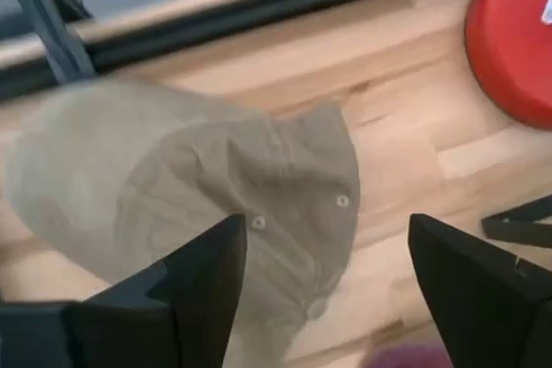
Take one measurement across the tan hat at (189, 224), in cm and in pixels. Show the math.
Real span ≈ 21.4 cm
Endpoints: (13, 205), (351, 243)
Span in pixels = sqrt((351 - 13)^2 + (243 - 205)^2) = 340 px
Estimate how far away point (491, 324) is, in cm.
6.9
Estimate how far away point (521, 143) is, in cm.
28.8
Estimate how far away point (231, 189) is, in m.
0.209
